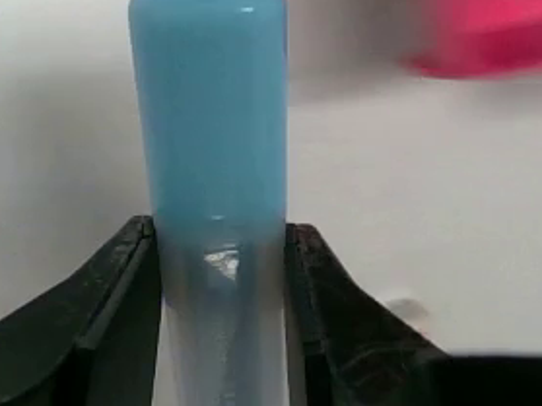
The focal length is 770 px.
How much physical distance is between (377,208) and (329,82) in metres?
0.052

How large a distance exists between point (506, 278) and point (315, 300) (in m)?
0.227

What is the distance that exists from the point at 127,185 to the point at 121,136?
17 mm

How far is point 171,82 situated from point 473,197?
203mm

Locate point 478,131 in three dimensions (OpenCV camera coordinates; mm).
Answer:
(79, -27, 289)

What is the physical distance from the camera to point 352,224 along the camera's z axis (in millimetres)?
285

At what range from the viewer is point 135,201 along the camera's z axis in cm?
25.9

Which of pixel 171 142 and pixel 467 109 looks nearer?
pixel 171 142

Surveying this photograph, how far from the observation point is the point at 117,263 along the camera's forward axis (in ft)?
0.391

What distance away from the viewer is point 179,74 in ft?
0.380

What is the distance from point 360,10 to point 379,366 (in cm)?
20.2

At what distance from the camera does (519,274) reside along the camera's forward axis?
1.028 ft

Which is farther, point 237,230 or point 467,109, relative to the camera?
point 467,109

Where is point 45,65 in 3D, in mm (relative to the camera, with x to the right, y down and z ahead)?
(-72, -44, 238)

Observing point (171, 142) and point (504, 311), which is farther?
point (504, 311)

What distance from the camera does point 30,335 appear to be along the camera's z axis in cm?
8.9

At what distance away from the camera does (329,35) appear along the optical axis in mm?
262

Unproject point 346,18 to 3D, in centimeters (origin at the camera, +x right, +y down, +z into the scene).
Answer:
(2.6, -6.4, 26.2)

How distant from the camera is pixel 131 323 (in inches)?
4.62

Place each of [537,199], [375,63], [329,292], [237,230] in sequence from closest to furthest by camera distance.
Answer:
[329,292] < [237,230] < [375,63] < [537,199]

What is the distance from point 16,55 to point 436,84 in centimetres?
14.7

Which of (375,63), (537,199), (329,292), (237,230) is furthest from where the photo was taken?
(537,199)

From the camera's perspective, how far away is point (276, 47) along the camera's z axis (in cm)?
11.8
